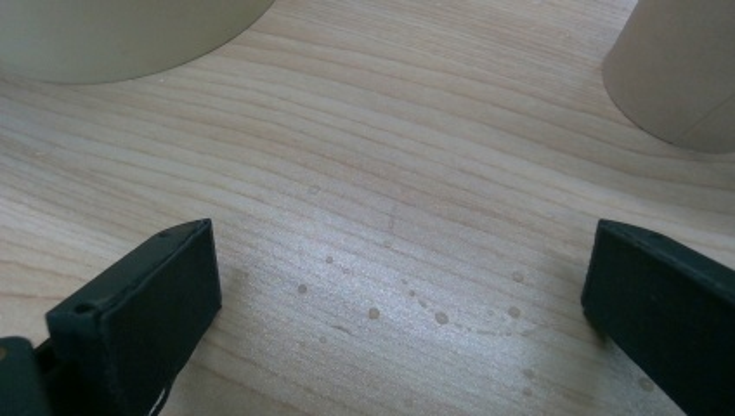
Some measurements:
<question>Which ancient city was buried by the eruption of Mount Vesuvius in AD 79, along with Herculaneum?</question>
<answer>Pompeii</answer>
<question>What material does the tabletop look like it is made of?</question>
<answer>Light-coloured wood</answer>
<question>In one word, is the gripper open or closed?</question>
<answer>Open</answer>
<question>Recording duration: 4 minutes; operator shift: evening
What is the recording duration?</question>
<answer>The recording duration is 4 minutes.</answer>
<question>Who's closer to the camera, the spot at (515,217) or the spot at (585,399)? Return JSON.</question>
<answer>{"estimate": "spot at (585,399)"}</answer>
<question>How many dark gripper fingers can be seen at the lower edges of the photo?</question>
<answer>Two</answer>
